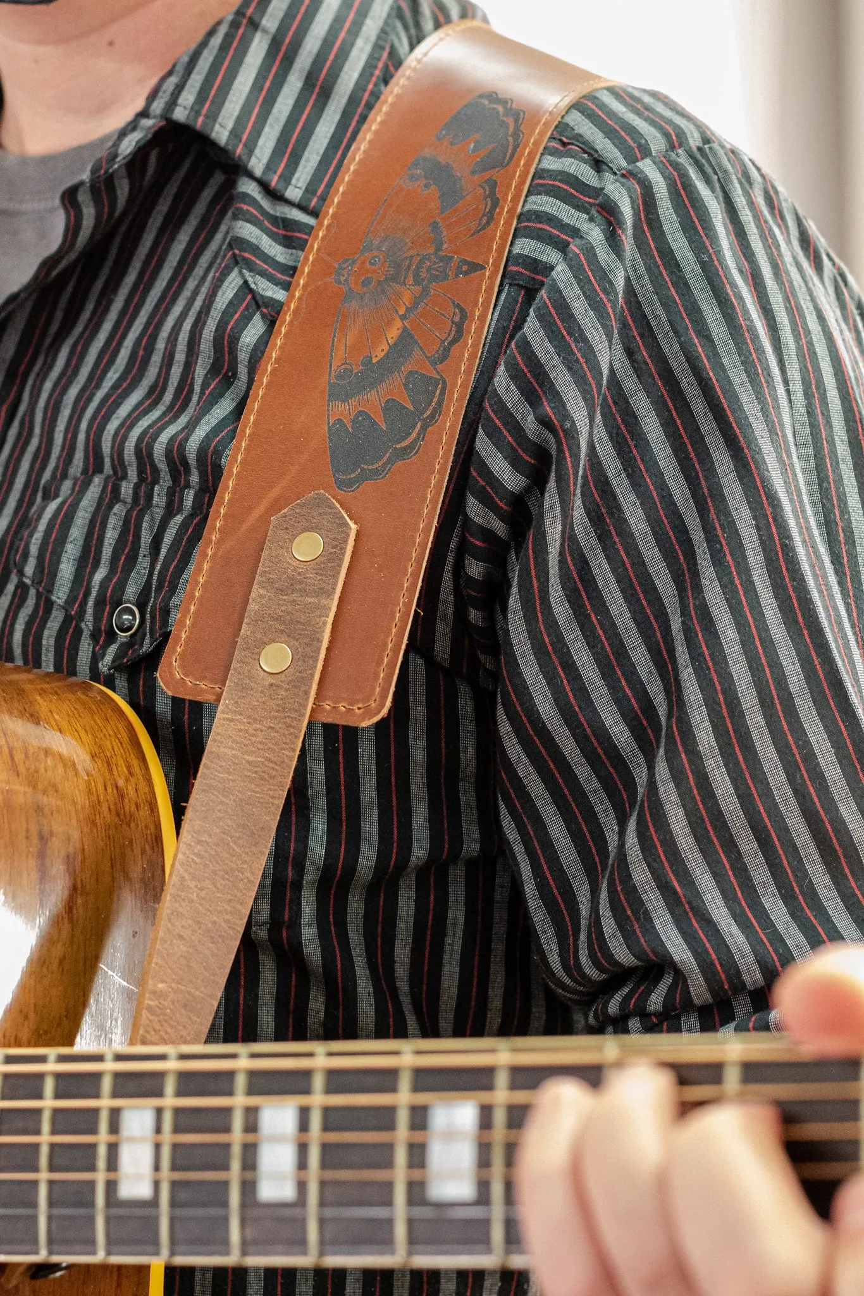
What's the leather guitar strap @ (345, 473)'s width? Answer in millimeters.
about 65 mm
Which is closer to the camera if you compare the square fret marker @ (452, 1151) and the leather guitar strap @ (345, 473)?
the square fret marker
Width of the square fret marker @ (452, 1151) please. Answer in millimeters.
about 12 mm
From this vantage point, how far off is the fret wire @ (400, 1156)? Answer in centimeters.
about 41.9 cm
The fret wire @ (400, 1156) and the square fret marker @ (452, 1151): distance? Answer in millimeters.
about 13 mm
